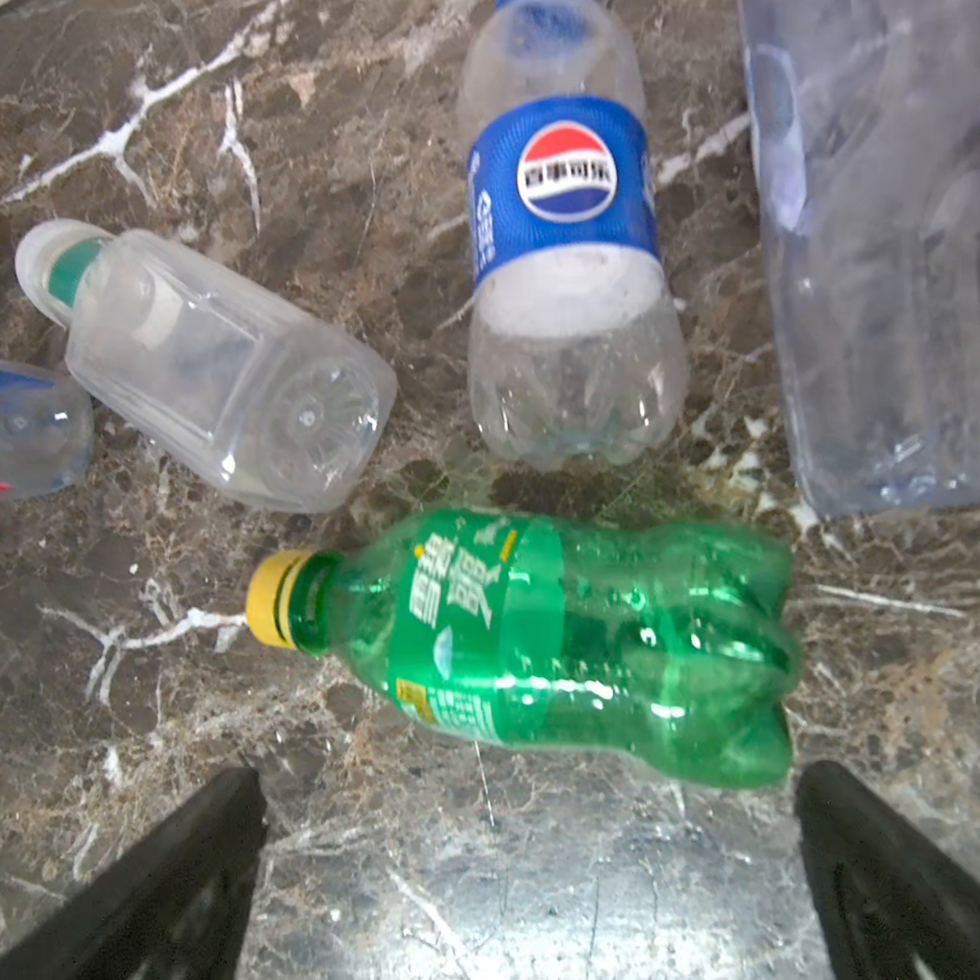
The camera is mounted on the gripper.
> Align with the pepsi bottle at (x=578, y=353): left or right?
Right
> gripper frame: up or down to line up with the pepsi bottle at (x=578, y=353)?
Up
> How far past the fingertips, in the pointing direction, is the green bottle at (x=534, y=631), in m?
0.043 meters
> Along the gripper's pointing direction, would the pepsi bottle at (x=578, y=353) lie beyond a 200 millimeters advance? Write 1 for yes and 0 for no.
0
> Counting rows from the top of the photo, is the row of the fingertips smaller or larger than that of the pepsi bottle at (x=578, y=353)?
Larger
